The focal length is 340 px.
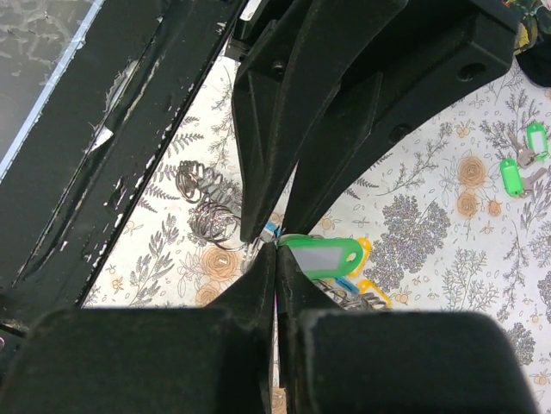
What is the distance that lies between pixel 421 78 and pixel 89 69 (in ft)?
1.168

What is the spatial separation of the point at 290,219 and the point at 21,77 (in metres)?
0.349

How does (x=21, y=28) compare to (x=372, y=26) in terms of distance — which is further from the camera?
(x=21, y=28)

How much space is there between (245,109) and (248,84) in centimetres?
1.2

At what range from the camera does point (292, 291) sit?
0.301ft

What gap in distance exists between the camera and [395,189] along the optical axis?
1.325 feet

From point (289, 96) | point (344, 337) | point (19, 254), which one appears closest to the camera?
point (344, 337)

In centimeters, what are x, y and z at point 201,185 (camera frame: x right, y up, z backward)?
(-8.4, 2.8, -37.0)

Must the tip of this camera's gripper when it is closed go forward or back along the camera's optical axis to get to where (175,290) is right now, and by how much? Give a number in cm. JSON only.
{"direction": "forward", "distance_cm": 21.6}

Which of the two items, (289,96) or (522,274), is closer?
(289,96)

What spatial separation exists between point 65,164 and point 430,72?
14.13 inches

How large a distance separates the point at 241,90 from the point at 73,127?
266 mm

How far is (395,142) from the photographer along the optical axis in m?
0.139

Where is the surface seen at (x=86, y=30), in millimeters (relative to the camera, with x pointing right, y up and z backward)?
(-201, 189, -349)

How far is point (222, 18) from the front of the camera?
0.373 m

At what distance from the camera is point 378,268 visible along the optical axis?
401 millimetres

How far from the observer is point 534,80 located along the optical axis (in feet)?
1.408

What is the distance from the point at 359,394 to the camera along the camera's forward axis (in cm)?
2.9

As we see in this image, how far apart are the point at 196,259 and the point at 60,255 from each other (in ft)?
0.455

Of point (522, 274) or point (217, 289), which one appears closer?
point (217, 289)

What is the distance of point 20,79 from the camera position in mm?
340

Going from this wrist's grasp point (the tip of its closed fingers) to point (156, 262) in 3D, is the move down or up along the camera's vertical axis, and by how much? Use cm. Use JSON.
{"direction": "down", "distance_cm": 3.7}

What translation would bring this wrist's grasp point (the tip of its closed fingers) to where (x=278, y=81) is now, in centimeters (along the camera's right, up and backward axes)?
(0.1, 7.7, -0.4)

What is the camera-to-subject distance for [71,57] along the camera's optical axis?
34.7 cm

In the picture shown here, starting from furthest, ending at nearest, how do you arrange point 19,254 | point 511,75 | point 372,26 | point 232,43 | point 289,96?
1. point 511,75
2. point 19,254
3. point 232,43
4. point 289,96
5. point 372,26

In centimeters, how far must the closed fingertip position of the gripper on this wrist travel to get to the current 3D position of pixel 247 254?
23.3

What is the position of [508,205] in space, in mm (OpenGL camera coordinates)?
(294, 7, -427)
